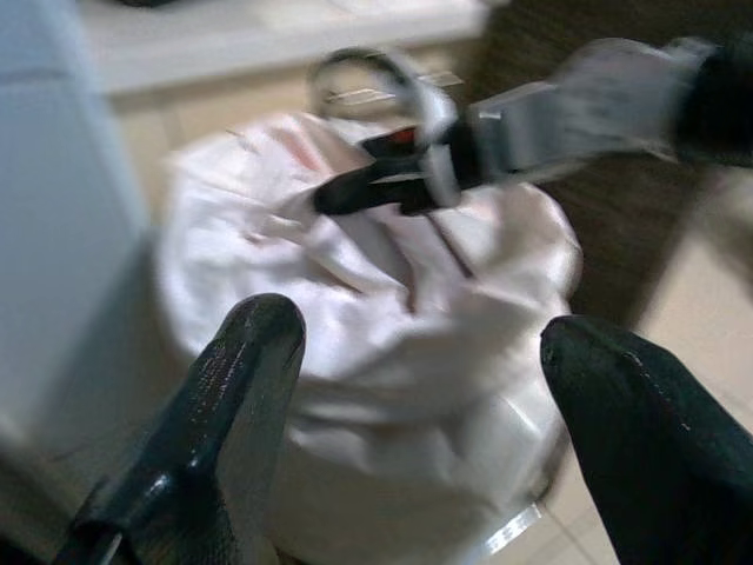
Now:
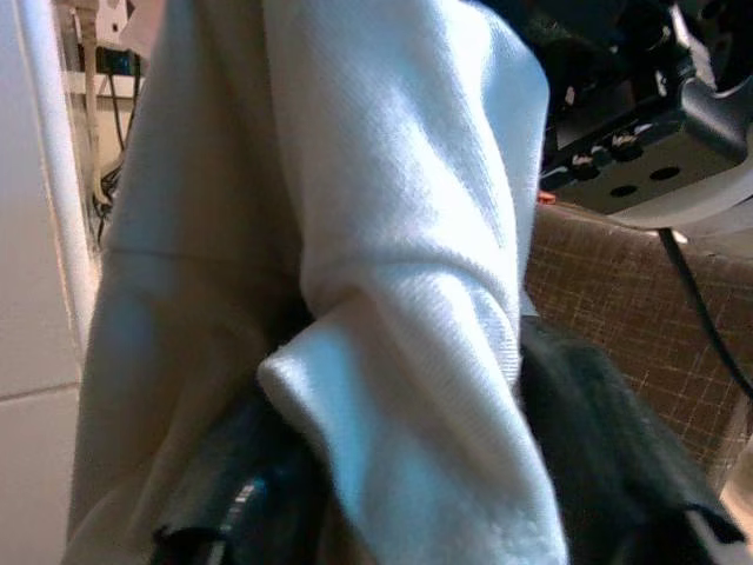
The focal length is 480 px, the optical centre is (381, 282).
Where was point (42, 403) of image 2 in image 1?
[34, 85]
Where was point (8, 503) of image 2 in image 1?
[36, 195]
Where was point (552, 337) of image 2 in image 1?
on the gripper
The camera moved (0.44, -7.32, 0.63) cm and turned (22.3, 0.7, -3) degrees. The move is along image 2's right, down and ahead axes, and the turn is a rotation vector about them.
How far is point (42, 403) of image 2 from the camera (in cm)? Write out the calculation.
In image 1: (34, 85)
Lens distortion: small
Corrected for the turn = (34, 85) rotated by (-22.3, -0.7, 3) degrees = (59, 265)
Parallax in y = 265 − 403 = -138 px
Pixels from centre = 265 − 282 = -17 px
Depth = (focal length × move down − pixels from centre × move ahead) / parallax = (480 × (-7.32) − (-17) × 0.63) / (-138) = (-3513.6 − (-10.71)) / (-138) = -3502.89 / (-138) = 25.4 cm
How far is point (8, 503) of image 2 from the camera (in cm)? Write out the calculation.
In image 1: (36, 195)
Lens distortion: small
Corrected for the turn = (36, 195) rotated by (-22.3, -0.7, 3) degrees = (28, 366)
Parallax in y = 366 − 503 = -137 px
Pixels from centre = 366 − 282 = 84 px
Depth = (focal length × move down − pixels from centre × move ahead) / parallax = (480 × (-7.32) − 84 × 0.63) / (-137) = (-3513.6 − 52.92) / (-137) = -3566.52 / (-137) = 26.0 cm
